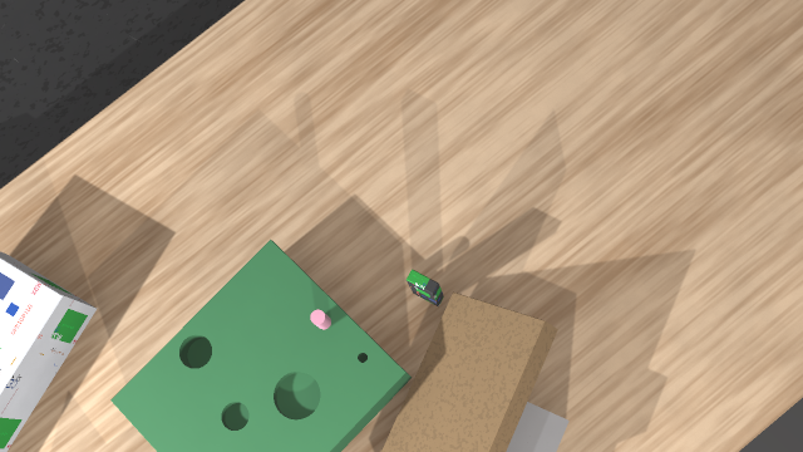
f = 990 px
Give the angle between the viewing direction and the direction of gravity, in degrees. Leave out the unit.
15

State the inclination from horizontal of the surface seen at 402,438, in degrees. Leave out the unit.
36

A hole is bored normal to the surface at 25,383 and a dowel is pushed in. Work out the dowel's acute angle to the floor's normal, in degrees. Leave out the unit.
90

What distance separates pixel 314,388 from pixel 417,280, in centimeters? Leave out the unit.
13

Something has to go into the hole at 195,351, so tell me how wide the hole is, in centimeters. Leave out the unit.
3

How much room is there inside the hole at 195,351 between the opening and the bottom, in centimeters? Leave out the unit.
2

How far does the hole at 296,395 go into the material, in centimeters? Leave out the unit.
1

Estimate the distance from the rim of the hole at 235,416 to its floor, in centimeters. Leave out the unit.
1

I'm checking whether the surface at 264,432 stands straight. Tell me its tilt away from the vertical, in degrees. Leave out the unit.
90

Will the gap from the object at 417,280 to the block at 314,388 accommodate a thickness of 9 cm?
No

